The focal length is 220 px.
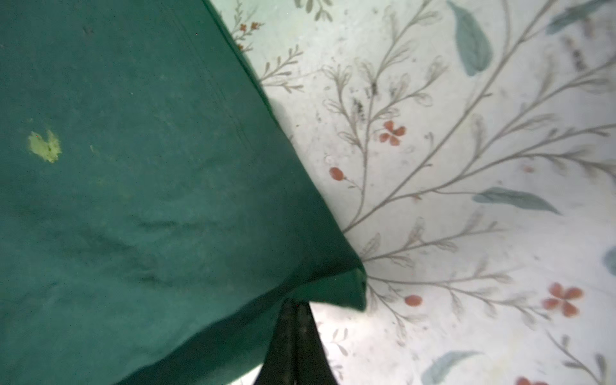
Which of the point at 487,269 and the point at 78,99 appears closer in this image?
the point at 487,269

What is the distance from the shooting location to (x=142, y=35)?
0.391 feet

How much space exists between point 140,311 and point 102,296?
0.084 feet

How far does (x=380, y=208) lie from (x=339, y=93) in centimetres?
6.0

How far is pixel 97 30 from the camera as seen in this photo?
0.395ft

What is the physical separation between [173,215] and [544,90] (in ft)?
0.613

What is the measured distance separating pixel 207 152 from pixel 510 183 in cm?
15.0

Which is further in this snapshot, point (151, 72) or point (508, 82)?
point (151, 72)

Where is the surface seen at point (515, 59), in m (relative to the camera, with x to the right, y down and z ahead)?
(0.099, -0.054, 0.098)

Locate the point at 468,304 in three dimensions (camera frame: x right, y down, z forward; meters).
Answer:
(0.083, 0.053, 0.105)

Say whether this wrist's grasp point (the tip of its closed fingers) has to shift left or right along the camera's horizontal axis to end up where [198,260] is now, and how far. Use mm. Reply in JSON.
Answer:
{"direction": "left", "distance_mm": 52}

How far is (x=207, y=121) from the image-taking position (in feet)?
0.393

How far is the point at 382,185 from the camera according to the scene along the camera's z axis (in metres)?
0.111

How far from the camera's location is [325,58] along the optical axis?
0.114 meters

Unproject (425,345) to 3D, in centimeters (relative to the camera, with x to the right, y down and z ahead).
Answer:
(6.5, 7.5, 11.0)

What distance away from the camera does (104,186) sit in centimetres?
12.4

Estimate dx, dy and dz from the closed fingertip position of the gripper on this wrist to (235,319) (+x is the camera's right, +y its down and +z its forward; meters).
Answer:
(-0.033, 0.018, 0.026)

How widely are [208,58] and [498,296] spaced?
7.37 inches

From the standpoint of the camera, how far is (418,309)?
0.360 ft

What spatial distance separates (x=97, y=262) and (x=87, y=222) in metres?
0.023

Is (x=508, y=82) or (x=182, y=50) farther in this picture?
(x=182, y=50)

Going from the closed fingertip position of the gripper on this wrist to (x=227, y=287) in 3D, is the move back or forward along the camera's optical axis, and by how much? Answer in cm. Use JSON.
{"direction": "forward", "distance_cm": 2.3}

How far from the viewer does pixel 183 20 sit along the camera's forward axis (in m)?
0.121

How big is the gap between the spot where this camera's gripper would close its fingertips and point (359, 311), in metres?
0.041

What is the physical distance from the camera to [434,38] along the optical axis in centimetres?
10.4
